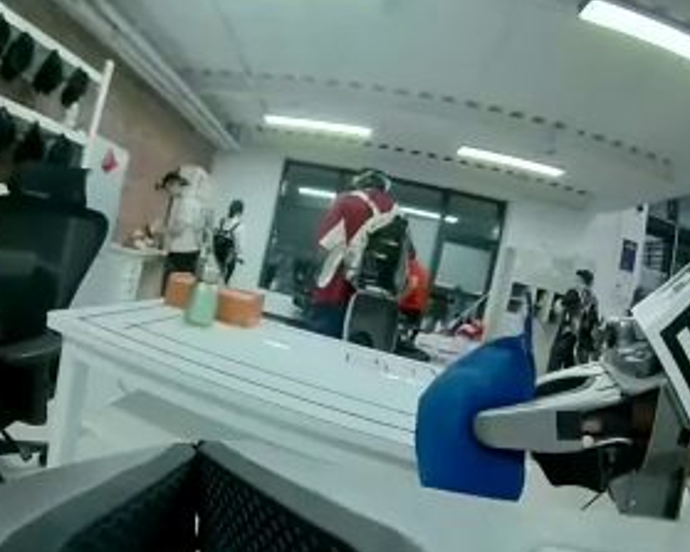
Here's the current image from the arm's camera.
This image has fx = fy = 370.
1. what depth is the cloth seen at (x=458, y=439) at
That's 28.2 centimeters.
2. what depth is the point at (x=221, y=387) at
That's 50.4 centimeters.
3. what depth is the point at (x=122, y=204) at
That's 334.1 centimeters.
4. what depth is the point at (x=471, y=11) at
That's 242.0 centimeters.
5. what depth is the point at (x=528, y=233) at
That's 567.6 centimeters.
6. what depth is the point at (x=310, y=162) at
That's 558.8 centimeters.
